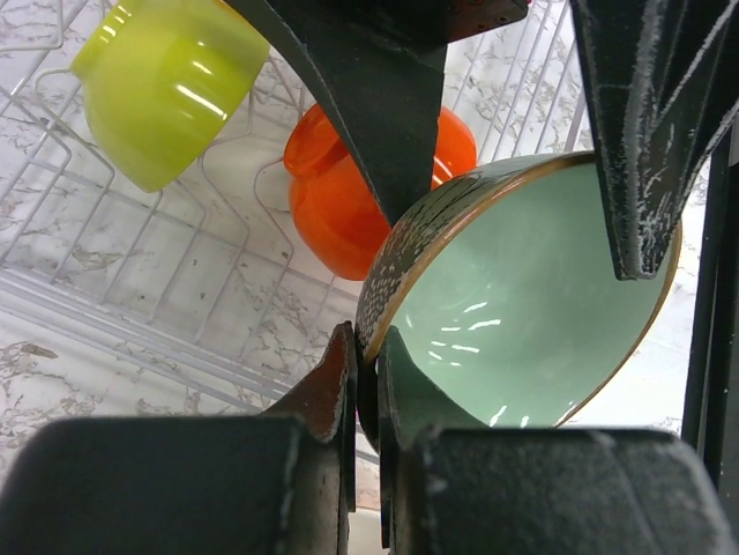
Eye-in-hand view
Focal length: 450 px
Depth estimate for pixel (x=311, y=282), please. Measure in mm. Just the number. 308
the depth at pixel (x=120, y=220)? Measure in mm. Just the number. 295
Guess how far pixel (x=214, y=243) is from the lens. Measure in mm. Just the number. 302
